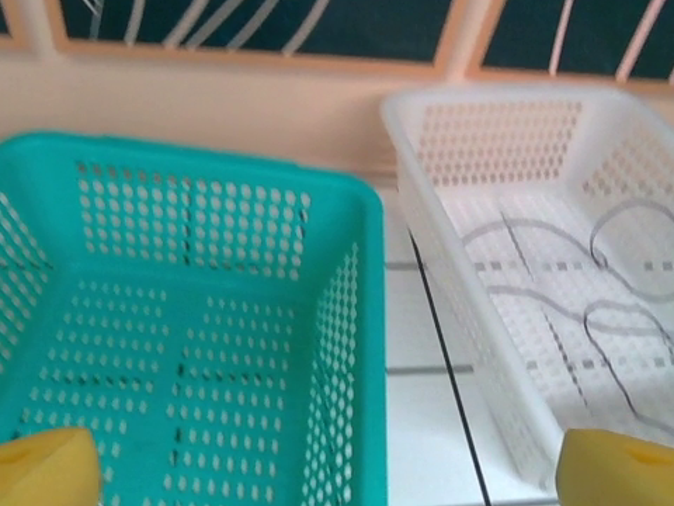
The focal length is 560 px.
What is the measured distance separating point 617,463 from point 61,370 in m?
0.370

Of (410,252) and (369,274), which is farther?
(410,252)

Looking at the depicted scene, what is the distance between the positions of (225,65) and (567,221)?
35.4 centimetres

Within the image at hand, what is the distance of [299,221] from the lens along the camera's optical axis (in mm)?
403

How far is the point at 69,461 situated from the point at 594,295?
0.485 m

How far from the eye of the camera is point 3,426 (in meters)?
0.336

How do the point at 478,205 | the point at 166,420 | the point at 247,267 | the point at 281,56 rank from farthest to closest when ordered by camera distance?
the point at 478,205
the point at 281,56
the point at 247,267
the point at 166,420

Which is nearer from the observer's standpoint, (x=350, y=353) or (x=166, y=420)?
(x=350, y=353)

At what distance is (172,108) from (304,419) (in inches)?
11.70

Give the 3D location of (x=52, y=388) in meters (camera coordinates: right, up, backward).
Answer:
(-0.187, -0.089, -0.358)

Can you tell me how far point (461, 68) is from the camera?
49.9 cm

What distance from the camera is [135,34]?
437 millimetres

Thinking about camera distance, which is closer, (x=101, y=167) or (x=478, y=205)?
(x=101, y=167)

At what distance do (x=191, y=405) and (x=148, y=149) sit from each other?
176 millimetres

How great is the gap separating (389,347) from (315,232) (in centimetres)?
10.6

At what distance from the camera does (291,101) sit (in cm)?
50.2

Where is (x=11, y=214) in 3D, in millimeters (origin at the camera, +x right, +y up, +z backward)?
(-216, 26, -359)

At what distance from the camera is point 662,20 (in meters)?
0.489

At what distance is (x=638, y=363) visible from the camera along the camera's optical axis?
0.450m

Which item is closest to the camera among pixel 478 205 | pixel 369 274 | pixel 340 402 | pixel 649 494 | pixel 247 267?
pixel 649 494

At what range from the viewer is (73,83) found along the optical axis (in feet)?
1.515

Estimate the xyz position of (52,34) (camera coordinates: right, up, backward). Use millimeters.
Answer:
(-225, 173, -428)

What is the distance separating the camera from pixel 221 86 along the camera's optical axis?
48.2 centimetres
